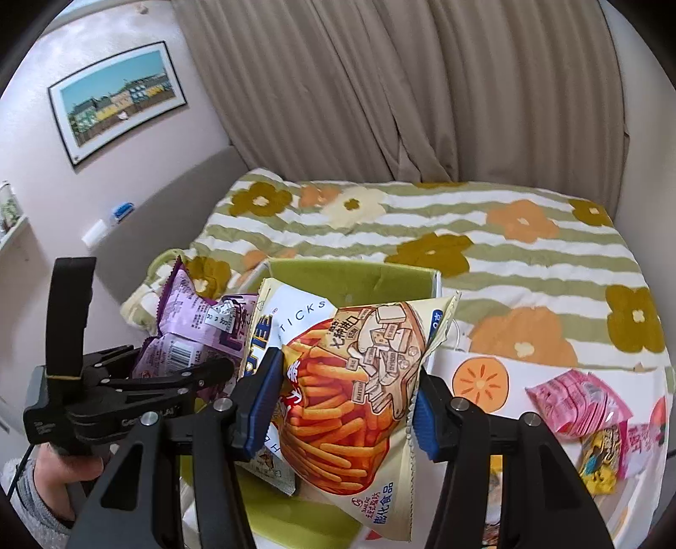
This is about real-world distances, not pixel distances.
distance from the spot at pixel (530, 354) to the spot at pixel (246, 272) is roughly 0.91 metres
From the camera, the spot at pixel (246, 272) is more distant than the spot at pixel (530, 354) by 0.46 metres.
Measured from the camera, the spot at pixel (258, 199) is 1.15 metres away.
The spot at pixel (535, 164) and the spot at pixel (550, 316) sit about 0.88 metres from each other.
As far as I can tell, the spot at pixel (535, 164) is 0.87 metres from the camera.
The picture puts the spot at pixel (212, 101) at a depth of 1.12 metres.
